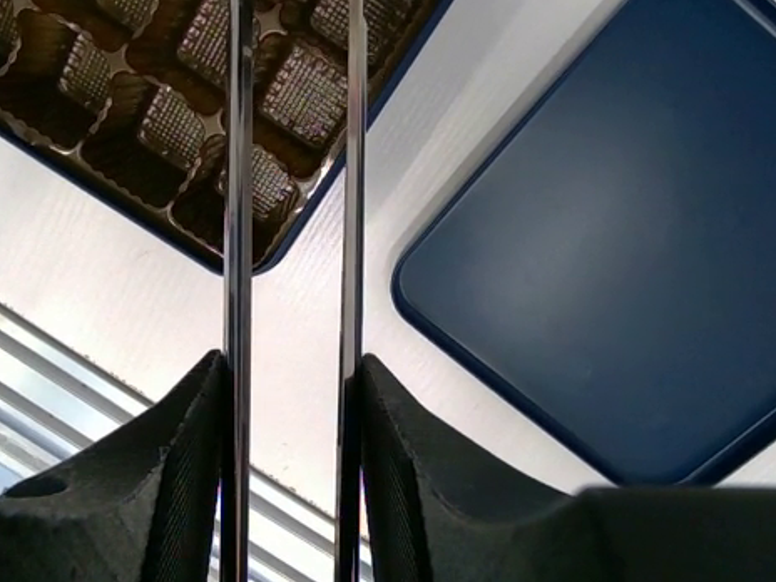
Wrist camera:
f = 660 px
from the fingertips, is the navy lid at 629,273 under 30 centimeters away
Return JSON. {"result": true}
